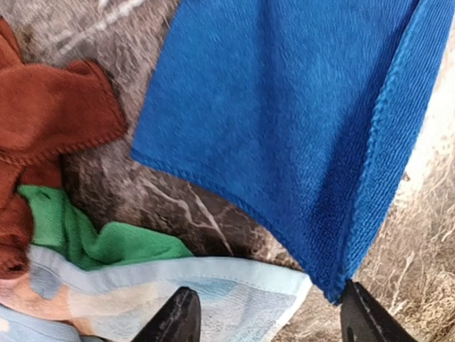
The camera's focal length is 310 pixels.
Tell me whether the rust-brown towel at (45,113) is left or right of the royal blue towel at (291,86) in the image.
left
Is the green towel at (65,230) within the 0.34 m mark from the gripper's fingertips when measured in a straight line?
Yep.
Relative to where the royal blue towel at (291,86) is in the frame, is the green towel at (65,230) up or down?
down
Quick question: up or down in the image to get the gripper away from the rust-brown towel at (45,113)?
down
